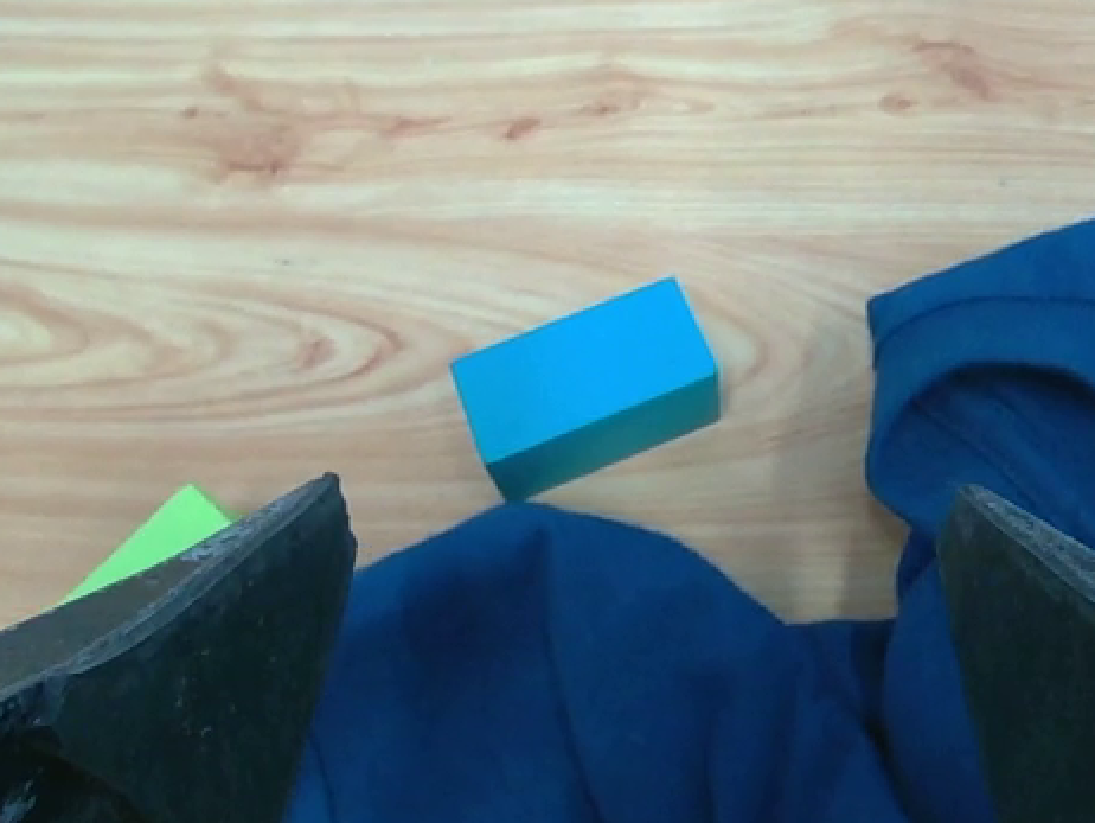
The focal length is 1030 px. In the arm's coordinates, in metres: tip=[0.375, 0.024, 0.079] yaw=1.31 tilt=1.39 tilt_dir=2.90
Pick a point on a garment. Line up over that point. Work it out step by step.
Garment: at (641, 767)
Spot straight below the gripper: (670, 591)
Error right in the image ≈ -0.005 m
Error up in the image ≈ -0.029 m
Image right, in the arm's axes = (cos(yaw), sin(yaw)) = (cos(1.31), sin(1.31)) = (0.258, 0.966)
Image up, in the arm's axes = (-sin(yaw), cos(yaw)) = (-0.966, 0.258)
Move = error right × image right + error up × image up = -0.005 × (0.258, 0.966) + (-0.029) × (-0.966, 0.258) = (0.027, -0.012) m
New position = tip + move = (0.375, 0.024) + (0.027, -0.012) = (0.402, 0.012) m
Distance to move = √(0.027² + (-0.012)²) = 0.030 m
Lined up before moving (within 0.02 m)? 0.030 ≥ 0.02, so no
